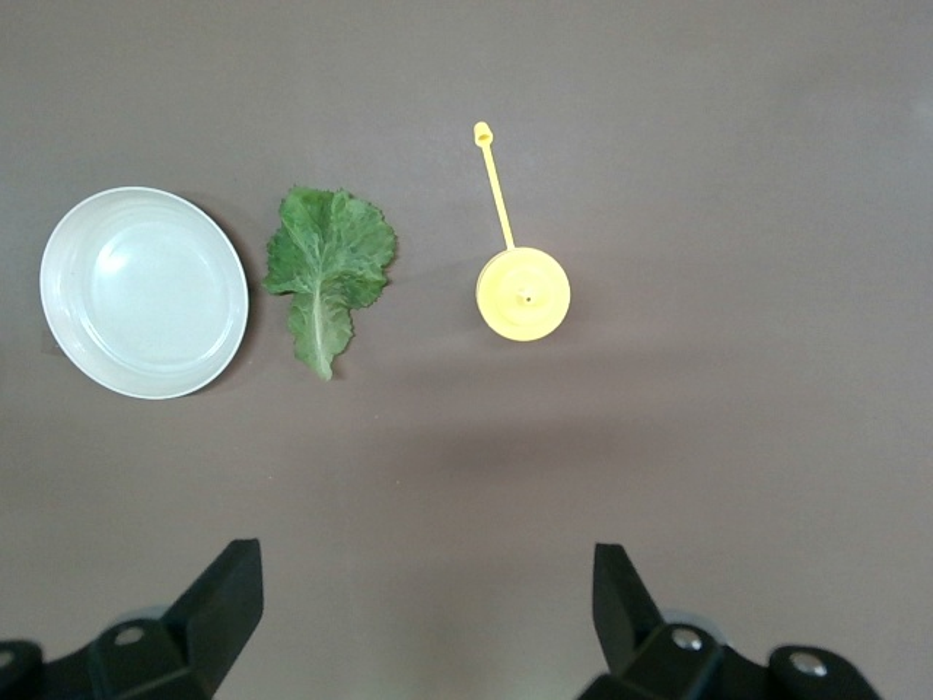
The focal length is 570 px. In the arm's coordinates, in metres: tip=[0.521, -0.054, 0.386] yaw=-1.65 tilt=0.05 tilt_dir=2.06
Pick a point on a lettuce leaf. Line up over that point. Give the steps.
Lettuce leaf: pixel (331, 248)
Spot straight below the gripper: (472, 356)
Error right in the image ≈ -0.129 m
Error up in the image ≈ 0.104 m
Image right, in the arm's axes = (cos(yaw), sin(yaw)) = (cos(-1.65), sin(-1.65)) = (-0.079, -0.997)
Image up, in the arm's axes = (-sin(yaw), cos(yaw)) = (0.997, -0.079)
Move = error right · image right + error up · image up = -0.129 · (-0.079, -0.997) + 0.104 · (0.997, -0.079) = (0.114, 0.120) m
New position = tip + move = (0.521, -0.054) + (0.114, 0.120) = (0.635, 0.066) m
Length of the move = √(0.114² + 0.120²) = 0.166 m
Lined up before moving (within 0.02 m)? 0.166 ≥ 0.02, so no
